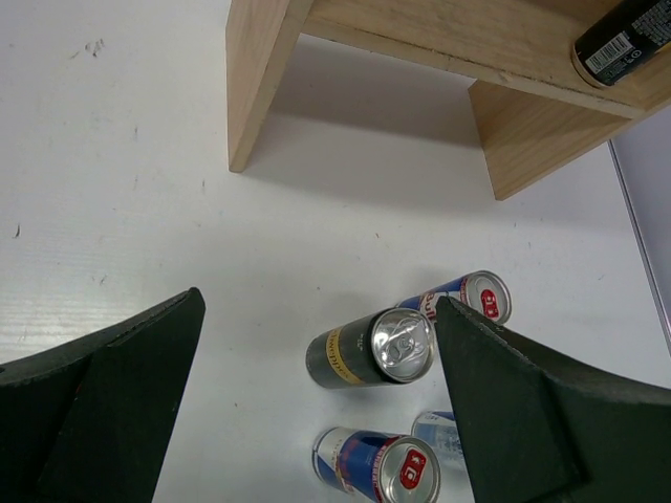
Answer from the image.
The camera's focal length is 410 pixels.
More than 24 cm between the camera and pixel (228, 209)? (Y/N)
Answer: Y.
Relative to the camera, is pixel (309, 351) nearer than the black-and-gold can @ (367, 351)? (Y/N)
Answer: N.
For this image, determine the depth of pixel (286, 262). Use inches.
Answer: 17.3 in.
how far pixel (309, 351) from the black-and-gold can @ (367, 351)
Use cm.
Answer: 12.5 cm.
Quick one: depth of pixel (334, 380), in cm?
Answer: 36.5 cm.
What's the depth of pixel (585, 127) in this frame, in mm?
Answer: 477 mm.
